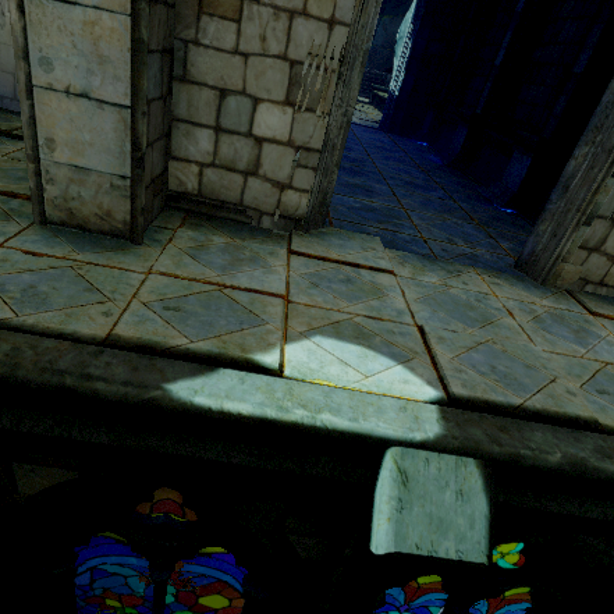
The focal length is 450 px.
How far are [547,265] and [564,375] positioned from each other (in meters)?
2.08

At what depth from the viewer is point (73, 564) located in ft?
13.2

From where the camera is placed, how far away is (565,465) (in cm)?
257

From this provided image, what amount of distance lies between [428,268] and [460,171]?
724 centimetres

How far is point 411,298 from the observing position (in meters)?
4.10

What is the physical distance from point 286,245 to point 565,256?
310cm

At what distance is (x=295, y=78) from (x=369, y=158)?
608 cm

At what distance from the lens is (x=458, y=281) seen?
15.6ft

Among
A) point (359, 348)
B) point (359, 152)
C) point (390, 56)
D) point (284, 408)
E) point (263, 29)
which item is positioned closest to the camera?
point (284, 408)

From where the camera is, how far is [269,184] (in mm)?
4643

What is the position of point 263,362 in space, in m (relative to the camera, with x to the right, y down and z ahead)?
(-0.27, 0.35, 2.69)

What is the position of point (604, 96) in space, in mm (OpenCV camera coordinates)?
(2870, -1995, 4661)

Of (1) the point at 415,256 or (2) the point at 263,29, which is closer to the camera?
(2) the point at 263,29

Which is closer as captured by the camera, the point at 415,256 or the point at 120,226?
the point at 120,226

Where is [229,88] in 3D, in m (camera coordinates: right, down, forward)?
(-0.72, -1.95, 4.25)

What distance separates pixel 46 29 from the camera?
3.11 m

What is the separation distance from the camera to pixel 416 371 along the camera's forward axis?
3.06 m

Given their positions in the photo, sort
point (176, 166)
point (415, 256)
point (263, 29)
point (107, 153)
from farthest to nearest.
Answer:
point (415, 256) > point (176, 166) > point (263, 29) > point (107, 153)

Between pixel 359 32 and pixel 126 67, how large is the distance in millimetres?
2101

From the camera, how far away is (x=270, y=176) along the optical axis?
461 centimetres

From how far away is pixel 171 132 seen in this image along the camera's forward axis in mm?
4411

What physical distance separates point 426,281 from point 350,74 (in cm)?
205

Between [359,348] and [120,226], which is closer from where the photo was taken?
[359,348]
